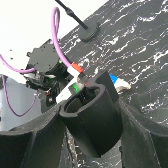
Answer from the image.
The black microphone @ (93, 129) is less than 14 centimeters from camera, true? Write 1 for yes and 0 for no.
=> 1
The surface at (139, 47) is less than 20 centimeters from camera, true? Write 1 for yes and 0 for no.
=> 0
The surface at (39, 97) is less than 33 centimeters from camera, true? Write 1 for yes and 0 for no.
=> 0
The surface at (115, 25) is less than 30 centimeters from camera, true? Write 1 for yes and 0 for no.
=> 0
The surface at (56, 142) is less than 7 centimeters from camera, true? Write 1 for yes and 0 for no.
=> 0
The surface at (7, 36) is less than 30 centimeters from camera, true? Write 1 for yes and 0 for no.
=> 0
